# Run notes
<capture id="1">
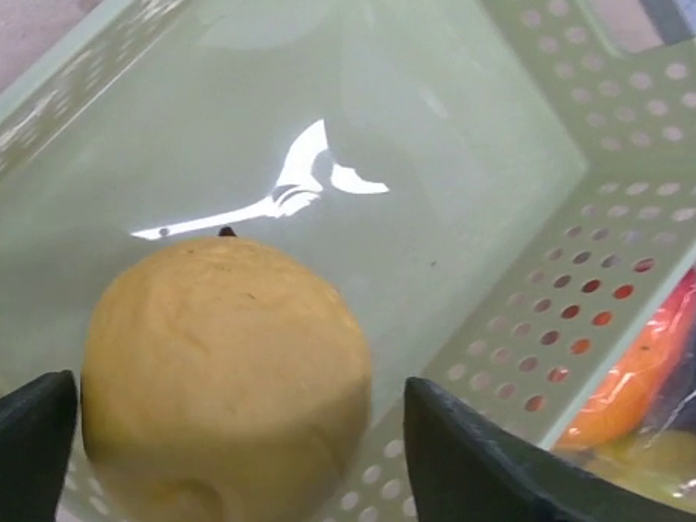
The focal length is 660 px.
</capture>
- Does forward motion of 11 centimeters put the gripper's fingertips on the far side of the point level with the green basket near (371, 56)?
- No
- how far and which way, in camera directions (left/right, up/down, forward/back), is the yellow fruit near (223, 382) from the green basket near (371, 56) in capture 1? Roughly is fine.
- 5 centimeters to the left, then 12 centimeters down, then 15 centimeters back
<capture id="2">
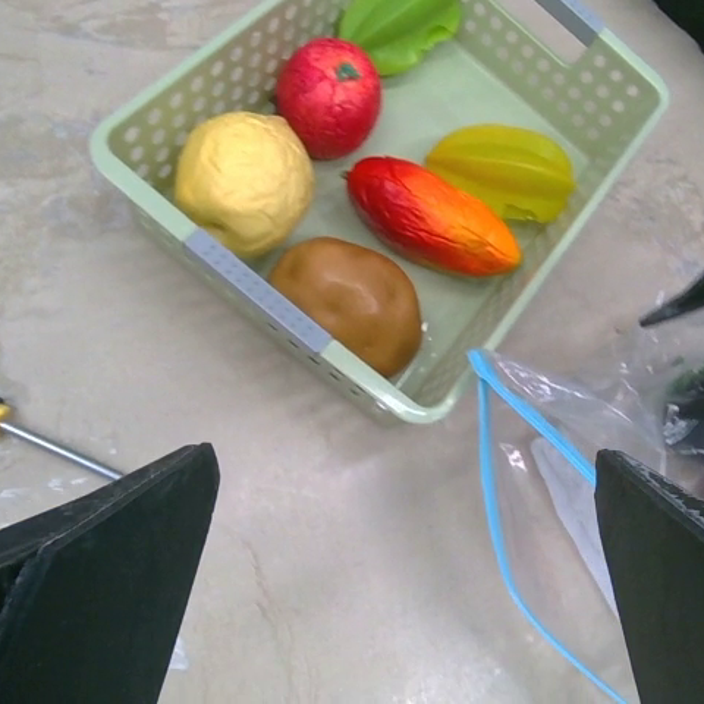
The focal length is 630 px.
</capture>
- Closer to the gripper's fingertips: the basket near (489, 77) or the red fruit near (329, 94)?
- The red fruit
